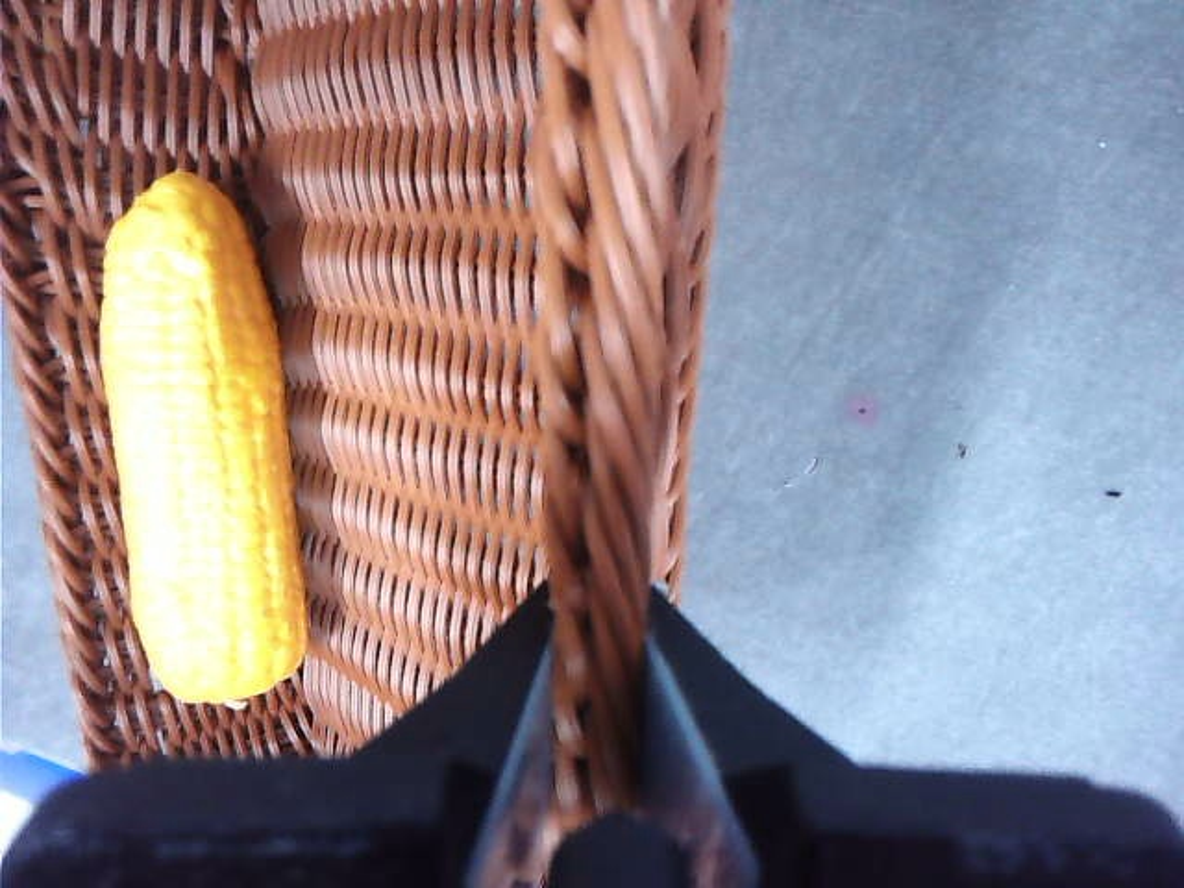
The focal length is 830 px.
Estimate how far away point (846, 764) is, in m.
0.078
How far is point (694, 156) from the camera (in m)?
0.112
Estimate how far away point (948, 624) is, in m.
0.313
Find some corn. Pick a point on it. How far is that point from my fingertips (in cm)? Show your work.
Where the fingertips would meet: pixel (605, 602), depth: about 13.4 cm
Corn: pixel (202, 433), depth: about 21.2 cm
Ahead = object depth - fingertip depth = 21.2 - 13.4 = 7.8 cm
Right of the fingertips: about -10.2 cm
Down from the fingertips: about -2.8 cm
Distance = sqrt(ahead^2 + right^2 + down^2) = sqrt(7.8^2 + (-10.2)^2 + (-2.8)^2) = 13.1 cm
